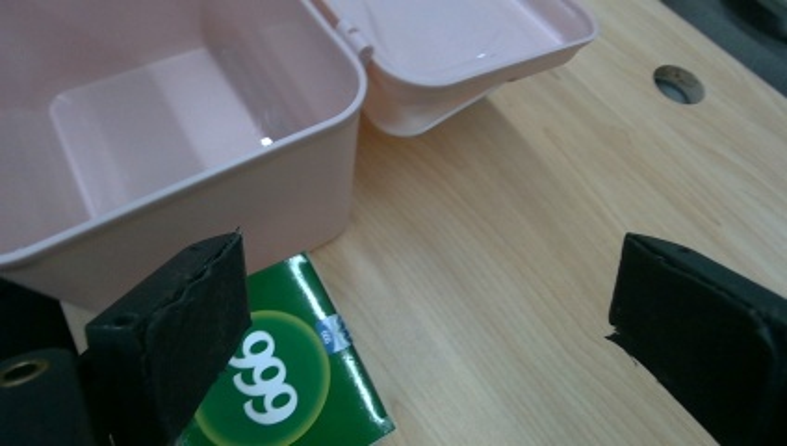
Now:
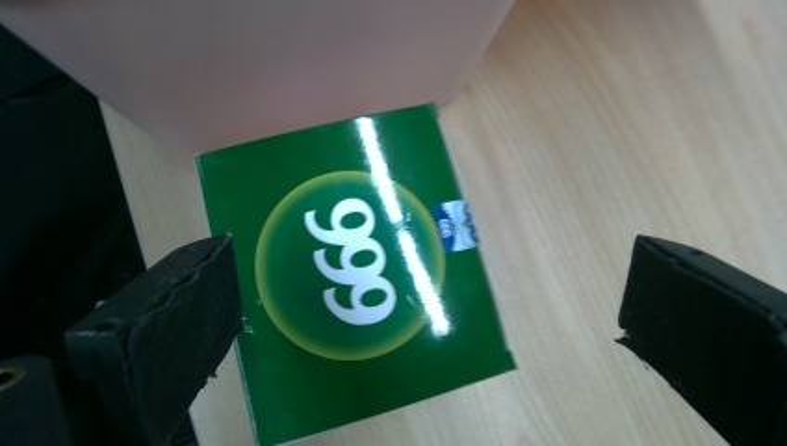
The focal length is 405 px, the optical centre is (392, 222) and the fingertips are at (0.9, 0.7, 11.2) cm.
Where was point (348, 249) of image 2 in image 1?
[258, 369]
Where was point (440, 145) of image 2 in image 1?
[316, 280]
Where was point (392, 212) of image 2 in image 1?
[286, 334]
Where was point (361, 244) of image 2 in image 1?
[266, 363]
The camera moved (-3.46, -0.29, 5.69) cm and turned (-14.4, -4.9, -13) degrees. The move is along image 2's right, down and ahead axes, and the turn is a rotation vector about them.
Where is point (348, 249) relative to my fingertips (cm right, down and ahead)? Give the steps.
Same point in image 1: (258, 369)
Lens distortion: small
With the camera's turn undone = (258, 369) rotated by (14.4, 4.9, 13) degrees = (284, 233)
Parallax in x = 284 - 348 = -64 px
Pixels from centre = 284 - 392 = -108 px
Depth = (focal length · move right - pixels from centre · move ahead) / parallax = (405 · (-3.46) - (-108) · 5.69) / (-64) = (-1401.3 - (-614.52)) / (-64) = -786.78 / (-64) = 12.3 cm
Right of the camera = (x - centre x) · depth / focal length = (348 - 392) · 12.3 / 405 = -1.3 cm
Down from the camera = (y - centre y) · depth / focal length = (249 - 222) · 12.3 / 405 = 0.8 cm
From the fingertips = (right, down, depth) - fingertips = (-1.3, 0.8, 12.3) - (0.9, 0.7, 11.2) = (-2.2, 0.1, 1.1) cm
Between the fingers? maybe
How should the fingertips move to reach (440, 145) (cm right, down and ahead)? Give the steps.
Same point in image 1: (316, 280)
Lens distortion: small
With the camera's turn undone = (316, 280) rotated by (14.4, 4.9, 13) degrees = (352, 164)
Parallax in x = 352 - 440 = -88 px
Pixels from centre = 352 - 392 = -40 px
Depth = (focal length · move right - pixels from centre · move ahead) / parallax = (405 · (-3.46) - (-40) · 5.69) / (-88) = (-1401.3 - (-227.6)) / (-88) = -1173.7 / (-88) = 13.3 cm
Right of the camera = (x - centre x) · depth / focal length = (440 - 392) · 13.3 / 405 = 1.6 cm
Down from the camera = (y - centre y) · depth / focal length = (145 - 222) · 13.3 / 405 = -2.5 cm
From the fingertips = (right, down, depth) - fingertips = (1.6, -2.5, 13.3) - (0.9, 0.7, 11.2) = (0.7, -3.2, 2.1) cm
Between the fingers? no
